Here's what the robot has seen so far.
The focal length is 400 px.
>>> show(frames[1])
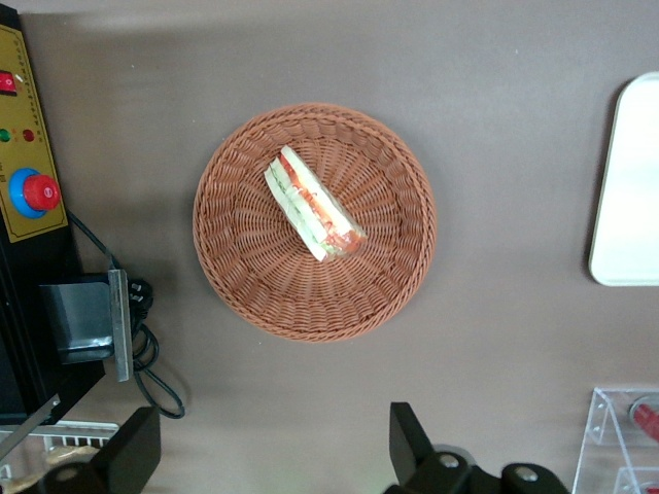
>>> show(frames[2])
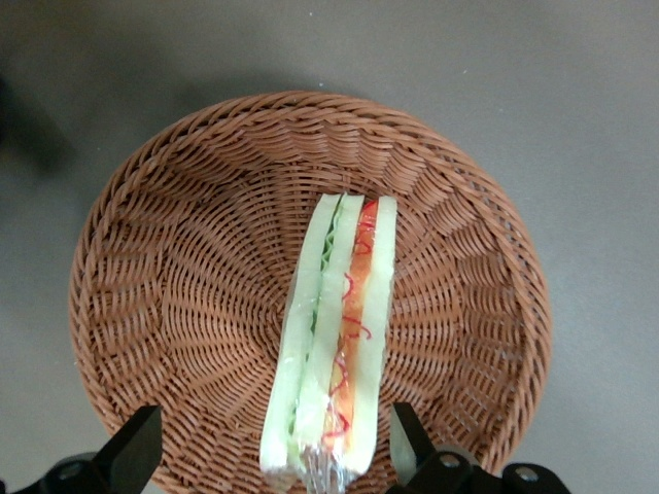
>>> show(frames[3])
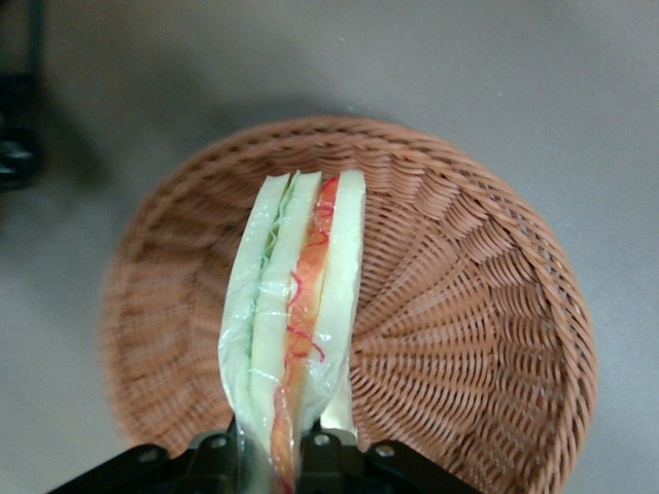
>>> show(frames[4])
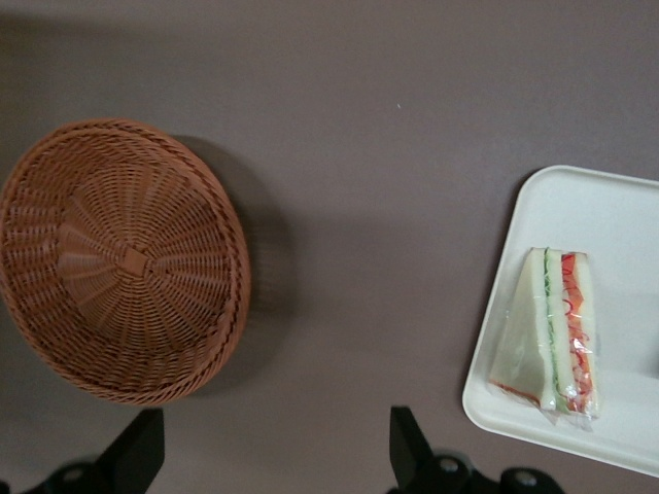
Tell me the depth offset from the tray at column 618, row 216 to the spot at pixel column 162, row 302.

3.2 inches.

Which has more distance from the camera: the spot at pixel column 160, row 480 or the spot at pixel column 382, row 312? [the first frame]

The spot at pixel column 160, row 480.

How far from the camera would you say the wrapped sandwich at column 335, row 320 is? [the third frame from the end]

7.7 inches.

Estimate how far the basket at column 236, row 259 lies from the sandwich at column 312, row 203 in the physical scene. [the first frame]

6.4 inches.

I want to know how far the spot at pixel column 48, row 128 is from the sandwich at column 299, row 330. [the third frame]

11.0 inches.

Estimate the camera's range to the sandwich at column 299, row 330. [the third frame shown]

5.4 inches.

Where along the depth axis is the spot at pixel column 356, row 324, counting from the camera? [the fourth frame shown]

16.6 inches.

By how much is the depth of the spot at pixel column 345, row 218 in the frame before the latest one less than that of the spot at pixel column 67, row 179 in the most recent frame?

10.4 inches.

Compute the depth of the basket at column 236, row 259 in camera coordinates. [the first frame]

21.0 inches.

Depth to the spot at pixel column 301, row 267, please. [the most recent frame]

16.6 inches.

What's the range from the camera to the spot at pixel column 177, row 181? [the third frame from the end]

9.7 inches.

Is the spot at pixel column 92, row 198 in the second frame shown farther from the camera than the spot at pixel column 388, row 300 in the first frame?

Nope.

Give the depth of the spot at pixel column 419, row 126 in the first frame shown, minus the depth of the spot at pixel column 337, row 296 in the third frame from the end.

11.8 inches.

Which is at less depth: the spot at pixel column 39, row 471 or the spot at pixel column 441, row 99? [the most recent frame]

The spot at pixel column 441, row 99.

